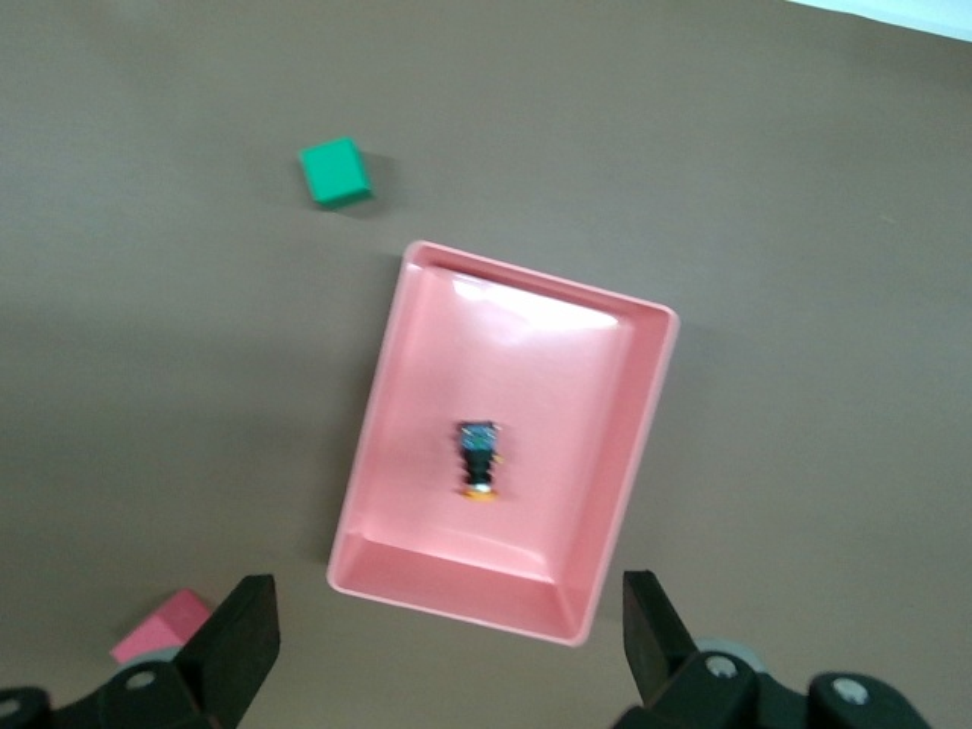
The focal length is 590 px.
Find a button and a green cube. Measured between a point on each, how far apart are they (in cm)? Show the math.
Button: at (482, 460), depth ~ 58.5 cm
Green cube: at (336, 169), depth ~ 53.7 cm
Difference in the image plane ~ 30.5 cm
Depth difference = 58.5 - 53.7 = 4.8 cm
Total distance = sqrt(difference in the image plane**2 + depth difference**2) = sqrt(30.5**2 + 4.8**2) = 30.9 cm
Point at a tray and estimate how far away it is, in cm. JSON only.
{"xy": [553, 418], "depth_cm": 61.8}
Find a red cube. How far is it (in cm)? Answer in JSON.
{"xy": [161, 628], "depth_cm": 56.7}
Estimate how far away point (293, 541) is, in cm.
62.1
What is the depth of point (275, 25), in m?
0.57
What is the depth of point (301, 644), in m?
0.63
